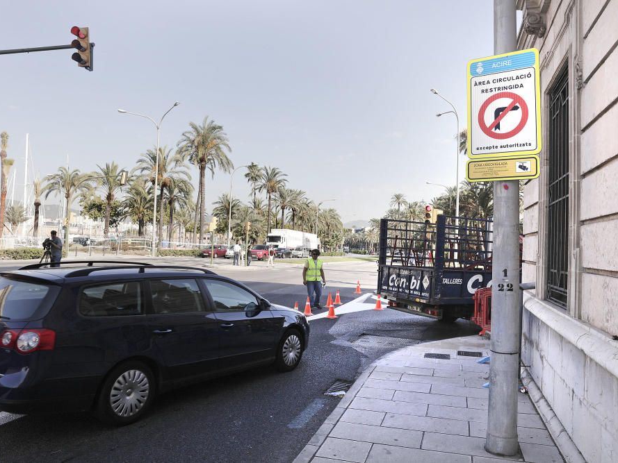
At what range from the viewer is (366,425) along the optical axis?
4.57 m

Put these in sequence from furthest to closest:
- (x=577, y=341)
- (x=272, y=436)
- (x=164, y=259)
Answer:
(x=164, y=259)
(x=272, y=436)
(x=577, y=341)

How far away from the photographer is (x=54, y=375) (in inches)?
160

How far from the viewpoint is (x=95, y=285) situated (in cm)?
462

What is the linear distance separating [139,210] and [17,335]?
52341 mm

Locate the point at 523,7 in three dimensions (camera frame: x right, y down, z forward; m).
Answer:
(2.84, -2.97, 6.23)

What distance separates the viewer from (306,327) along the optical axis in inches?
279

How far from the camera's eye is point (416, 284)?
1009 cm

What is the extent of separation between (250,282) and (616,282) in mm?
18265

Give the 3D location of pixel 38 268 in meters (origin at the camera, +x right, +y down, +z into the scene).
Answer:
(-2.90, 0.40, 5.19)

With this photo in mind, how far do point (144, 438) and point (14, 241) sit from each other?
39.0 metres

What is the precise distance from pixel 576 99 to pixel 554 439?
9.97ft

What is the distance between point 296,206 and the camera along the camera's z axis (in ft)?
244

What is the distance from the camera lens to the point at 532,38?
664cm

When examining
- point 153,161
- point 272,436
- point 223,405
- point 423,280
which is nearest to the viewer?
point 272,436

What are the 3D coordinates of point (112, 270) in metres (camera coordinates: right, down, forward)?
(-2.07, 0.41, 5.07)

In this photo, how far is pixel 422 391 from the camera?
5.71 metres

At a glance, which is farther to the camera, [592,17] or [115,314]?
[115,314]

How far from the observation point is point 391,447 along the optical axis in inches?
158

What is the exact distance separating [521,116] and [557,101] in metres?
2.46

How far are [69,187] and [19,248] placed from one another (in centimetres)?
1811

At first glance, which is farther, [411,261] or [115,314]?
[411,261]

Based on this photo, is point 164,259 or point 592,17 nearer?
point 592,17
